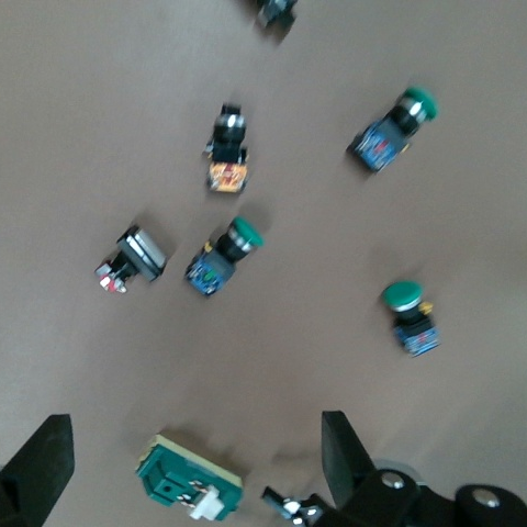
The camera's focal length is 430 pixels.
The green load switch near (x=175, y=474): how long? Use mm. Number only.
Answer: 123
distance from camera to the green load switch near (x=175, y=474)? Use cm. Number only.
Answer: 44.6
